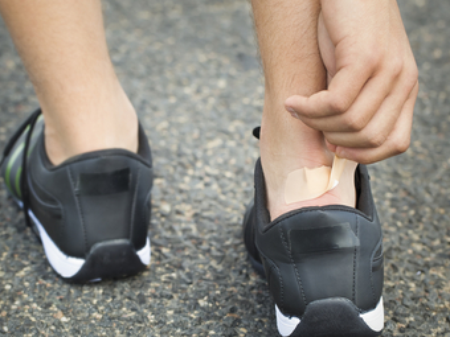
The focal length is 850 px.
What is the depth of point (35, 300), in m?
0.621
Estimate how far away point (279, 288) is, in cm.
56.8
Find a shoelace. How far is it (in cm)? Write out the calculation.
Location: (24, 159)
Edge pixels: (27, 226), (31, 114)
Span in the image = sqrt((31 - 27)^2 + (226 - 114)^2) = 112 px
Physical span ≈ 9.1 cm
Distance = focal length * physical span / span in the image = 850 * 9.1 / 112 = 69.1 cm
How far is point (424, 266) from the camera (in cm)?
65.8
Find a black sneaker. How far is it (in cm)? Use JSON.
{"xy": [320, 266], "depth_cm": 55.3}
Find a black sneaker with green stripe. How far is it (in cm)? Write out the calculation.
Location: (82, 204)
Edge pixels: (11, 139), (148, 262)
Span in the image = sqrt((148 - 11)^2 + (262 - 139)^2) = 184 px
Physical span ≈ 13.5 cm
Distance = focal length * physical span / span in the image = 850 * 13.5 / 184 = 62.4 cm
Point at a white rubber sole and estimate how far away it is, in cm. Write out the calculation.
Location: (72, 262)
Edge pixels: (45, 250), (150, 262)
Span in the image = sqrt((150 - 45)^2 + (262 - 250)^2) = 106 px
Physical span ≈ 7.8 cm
Distance = focal length * physical span / span in the image = 850 * 7.8 / 106 = 62.5 cm
